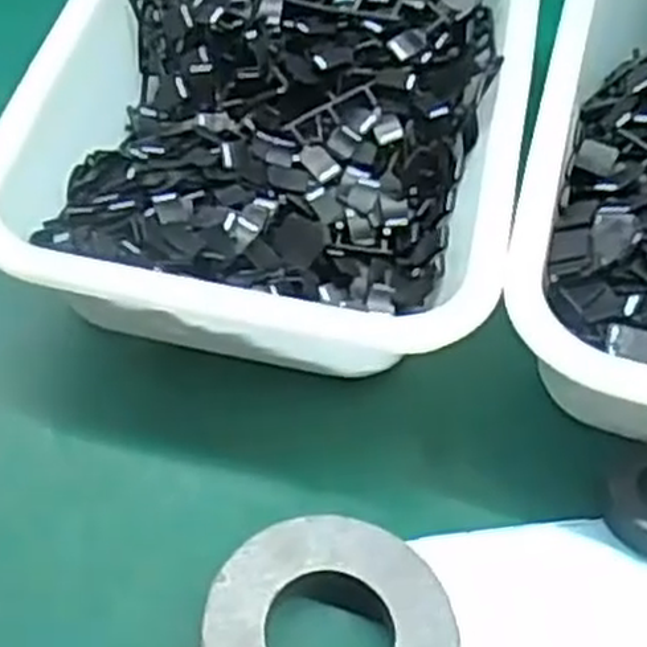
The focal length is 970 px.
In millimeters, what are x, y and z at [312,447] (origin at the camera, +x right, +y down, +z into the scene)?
(-4, 45, 348)

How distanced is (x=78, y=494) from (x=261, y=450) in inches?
2.60

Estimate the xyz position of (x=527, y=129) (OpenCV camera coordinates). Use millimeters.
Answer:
(75, -71, 367)

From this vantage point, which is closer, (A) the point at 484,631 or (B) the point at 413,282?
(A) the point at 484,631

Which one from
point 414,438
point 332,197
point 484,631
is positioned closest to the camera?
point 484,631

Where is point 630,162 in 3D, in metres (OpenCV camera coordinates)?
(0.118, -0.062, 0.388)

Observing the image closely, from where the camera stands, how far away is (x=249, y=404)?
35.5cm

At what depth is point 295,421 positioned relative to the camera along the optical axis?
1.159ft

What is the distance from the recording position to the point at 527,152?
36.1 cm

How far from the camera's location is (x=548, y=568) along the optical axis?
13.08 inches

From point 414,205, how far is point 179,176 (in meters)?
0.095

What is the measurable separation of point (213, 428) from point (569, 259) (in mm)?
139

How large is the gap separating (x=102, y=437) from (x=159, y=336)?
4.2 cm

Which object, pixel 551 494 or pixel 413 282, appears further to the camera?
pixel 413 282

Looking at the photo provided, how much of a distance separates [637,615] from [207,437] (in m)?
0.155

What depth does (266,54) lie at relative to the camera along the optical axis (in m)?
0.412

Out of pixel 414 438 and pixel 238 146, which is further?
pixel 238 146

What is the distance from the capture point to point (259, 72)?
40.5 cm

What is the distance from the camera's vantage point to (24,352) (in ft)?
1.191

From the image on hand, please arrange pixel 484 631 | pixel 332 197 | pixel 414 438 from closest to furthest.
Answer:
1. pixel 484 631
2. pixel 414 438
3. pixel 332 197

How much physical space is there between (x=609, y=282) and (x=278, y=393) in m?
0.123

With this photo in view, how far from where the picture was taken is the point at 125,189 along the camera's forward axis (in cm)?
36.9

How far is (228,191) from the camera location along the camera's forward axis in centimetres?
38.3
